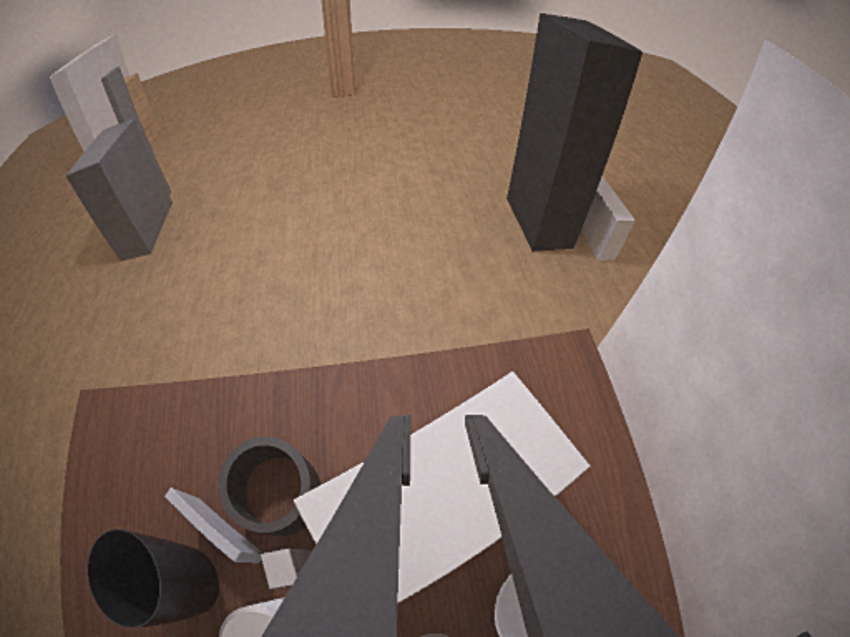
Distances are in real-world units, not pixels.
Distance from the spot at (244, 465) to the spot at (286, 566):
127 mm
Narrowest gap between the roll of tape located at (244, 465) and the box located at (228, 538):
17 mm
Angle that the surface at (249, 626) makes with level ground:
0°
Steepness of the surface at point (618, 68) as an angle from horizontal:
90°
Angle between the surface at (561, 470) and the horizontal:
0°
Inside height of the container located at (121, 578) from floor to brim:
106 mm
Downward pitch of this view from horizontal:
55°
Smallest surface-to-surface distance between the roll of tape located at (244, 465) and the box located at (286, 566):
21 mm
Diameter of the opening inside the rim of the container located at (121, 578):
84 mm
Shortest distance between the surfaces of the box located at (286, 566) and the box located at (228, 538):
24 mm
